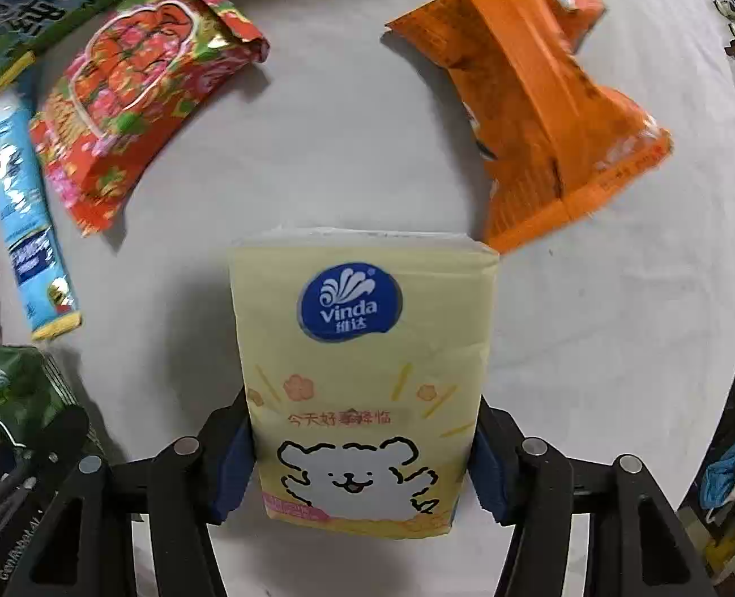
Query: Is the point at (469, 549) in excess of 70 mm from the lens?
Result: Yep
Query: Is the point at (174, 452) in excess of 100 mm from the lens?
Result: Nope
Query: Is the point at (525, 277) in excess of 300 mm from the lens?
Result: Nope
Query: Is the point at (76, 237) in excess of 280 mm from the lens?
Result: Nope
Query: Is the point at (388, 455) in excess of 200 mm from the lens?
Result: Nope
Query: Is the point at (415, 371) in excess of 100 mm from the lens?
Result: Nope
